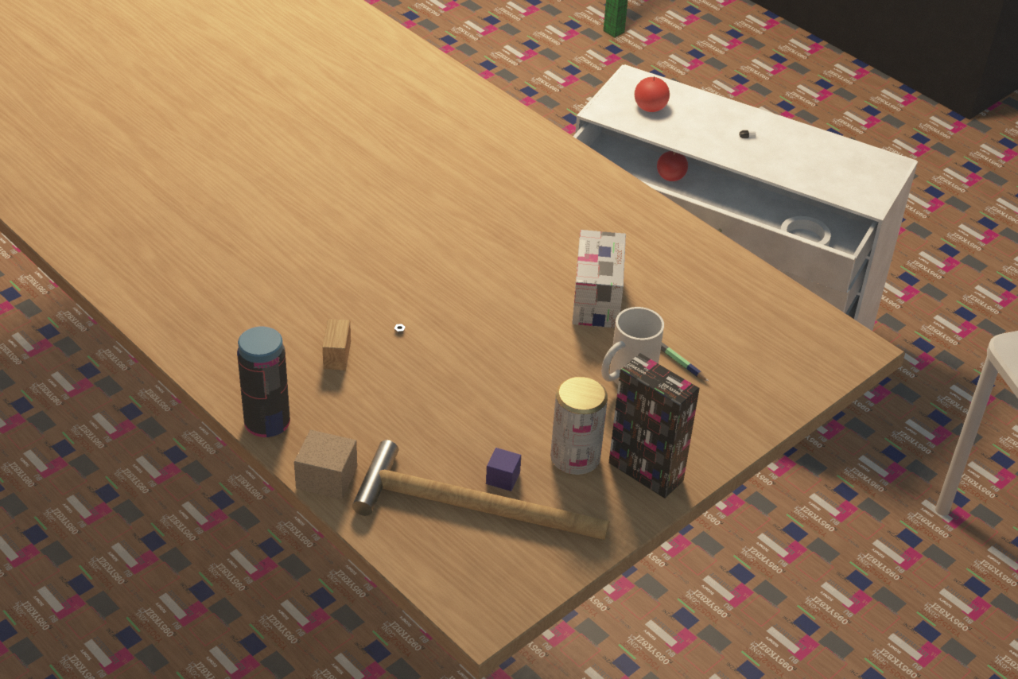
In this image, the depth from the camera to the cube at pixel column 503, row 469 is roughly 2.1 m.
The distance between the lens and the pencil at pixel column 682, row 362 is 2.3 m.
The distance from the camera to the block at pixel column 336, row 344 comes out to 2.2 m.
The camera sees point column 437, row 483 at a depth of 2.0 m.
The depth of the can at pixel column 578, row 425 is 2.0 m.
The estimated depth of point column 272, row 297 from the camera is 2.3 m.
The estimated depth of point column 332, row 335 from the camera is 2.2 m.
